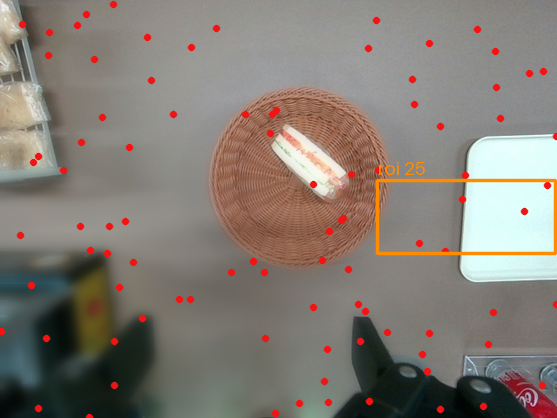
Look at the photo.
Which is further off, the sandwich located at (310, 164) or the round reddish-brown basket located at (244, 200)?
the round reddish-brown basket

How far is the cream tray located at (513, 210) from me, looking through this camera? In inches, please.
23.9 in

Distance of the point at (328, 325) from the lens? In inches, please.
25.9 in

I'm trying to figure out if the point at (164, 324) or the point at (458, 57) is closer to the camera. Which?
the point at (458, 57)

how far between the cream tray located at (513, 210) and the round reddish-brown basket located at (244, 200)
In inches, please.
19.2 in

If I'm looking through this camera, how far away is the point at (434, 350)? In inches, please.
26.1 in

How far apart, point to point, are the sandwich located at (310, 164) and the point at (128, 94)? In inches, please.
13.6 in

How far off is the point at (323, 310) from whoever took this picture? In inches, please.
25.7 in

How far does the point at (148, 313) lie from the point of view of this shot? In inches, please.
25.9 in

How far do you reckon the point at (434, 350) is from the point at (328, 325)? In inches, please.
8.6 in

